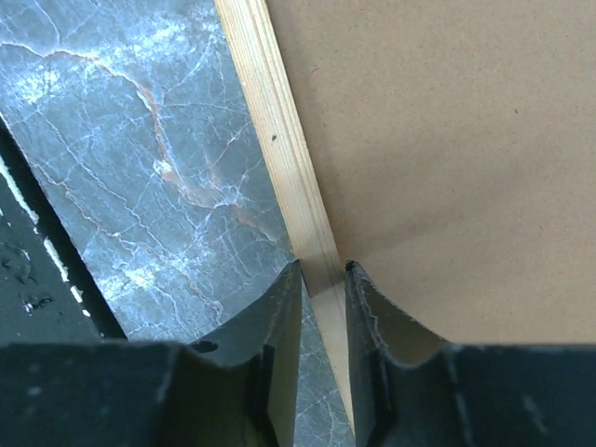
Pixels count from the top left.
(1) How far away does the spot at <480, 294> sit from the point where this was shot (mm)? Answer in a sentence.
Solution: Looking through the camera, the spot at <480, 294> is about 170 mm away.
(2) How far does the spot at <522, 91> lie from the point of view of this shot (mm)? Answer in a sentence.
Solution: From where the picture was taken, the spot at <522, 91> is about 148 mm away.
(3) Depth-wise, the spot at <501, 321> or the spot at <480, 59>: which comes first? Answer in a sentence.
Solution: Of the spot at <501, 321> and the spot at <480, 59>, the lower depth value goes to the spot at <480, 59>.
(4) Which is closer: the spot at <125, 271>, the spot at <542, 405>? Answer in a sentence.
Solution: In the comparison between the spot at <125, 271> and the spot at <542, 405>, the closer to the camera is the spot at <542, 405>.
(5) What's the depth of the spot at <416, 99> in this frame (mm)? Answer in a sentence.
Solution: The spot at <416, 99> appears at a camera distance of 146 mm.
